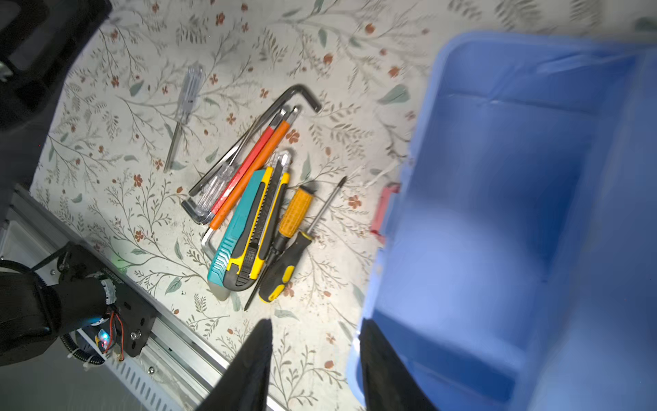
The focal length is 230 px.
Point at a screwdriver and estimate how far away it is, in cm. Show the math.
Position in the image: (279, 273)
Endpoints: (262, 299), (333, 191)
Apparent size = √((333 − 262)² + (299 − 191)²) = 129 px
Actual size ≈ 13.7 cm
Depth = focal length × actual size ÷ apparent size = 230 × 13.7 ÷ 129 = 24.4 cm
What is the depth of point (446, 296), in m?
0.220
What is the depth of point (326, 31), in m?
0.273
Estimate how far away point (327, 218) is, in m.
0.263
